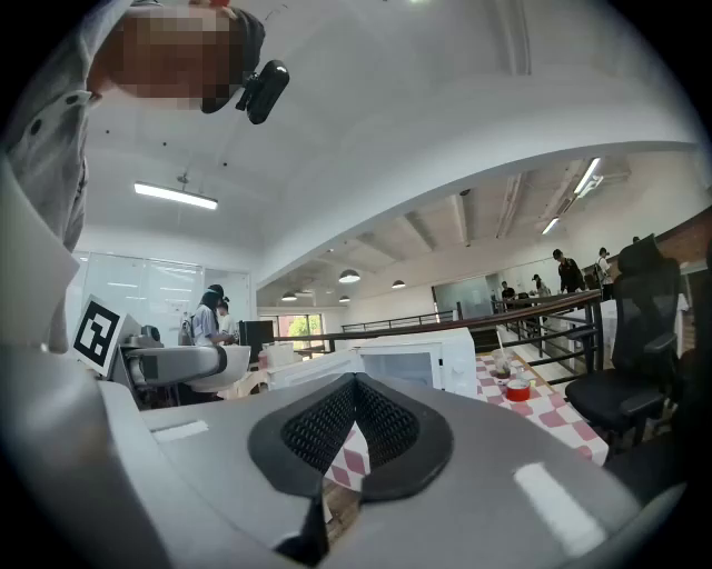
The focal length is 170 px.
[request] Where in the image do you see the white microwave, and how far from the camera (in meters)?
[reply] column 412, row 362, 0.77 meters
